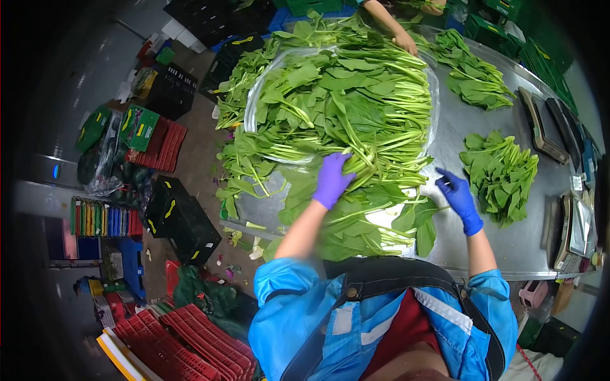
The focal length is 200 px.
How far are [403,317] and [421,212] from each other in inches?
15.00

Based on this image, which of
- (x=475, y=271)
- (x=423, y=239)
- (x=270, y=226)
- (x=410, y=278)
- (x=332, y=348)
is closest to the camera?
(x=332, y=348)

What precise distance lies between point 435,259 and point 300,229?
1.364ft

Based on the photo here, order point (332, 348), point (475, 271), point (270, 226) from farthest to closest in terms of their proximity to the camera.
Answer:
point (270, 226)
point (475, 271)
point (332, 348)

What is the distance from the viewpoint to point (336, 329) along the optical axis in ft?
0.63

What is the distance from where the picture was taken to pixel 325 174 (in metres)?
0.45

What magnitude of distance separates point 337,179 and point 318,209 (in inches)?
3.24

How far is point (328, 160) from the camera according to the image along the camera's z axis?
455 mm

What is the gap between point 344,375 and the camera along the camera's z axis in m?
0.14

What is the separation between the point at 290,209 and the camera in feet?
2.04

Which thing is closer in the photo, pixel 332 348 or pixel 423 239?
pixel 332 348

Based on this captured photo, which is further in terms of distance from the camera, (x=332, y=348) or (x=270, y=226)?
(x=270, y=226)

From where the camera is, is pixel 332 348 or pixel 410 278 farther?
pixel 410 278

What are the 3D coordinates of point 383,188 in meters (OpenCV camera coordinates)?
(0.193, -0.041, 0.520)

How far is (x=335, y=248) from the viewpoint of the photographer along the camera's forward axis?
52.8 centimetres

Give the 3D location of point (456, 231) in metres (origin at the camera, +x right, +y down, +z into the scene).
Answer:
(0.439, 0.088, 0.483)

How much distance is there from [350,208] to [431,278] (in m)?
0.32

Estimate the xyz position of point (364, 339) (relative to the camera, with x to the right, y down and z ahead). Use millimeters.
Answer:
(54, 146, 167)

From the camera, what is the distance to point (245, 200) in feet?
2.25

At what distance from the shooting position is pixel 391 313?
199mm

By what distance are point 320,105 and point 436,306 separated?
51.0 cm

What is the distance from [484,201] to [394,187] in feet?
1.04

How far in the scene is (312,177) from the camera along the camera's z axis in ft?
1.81
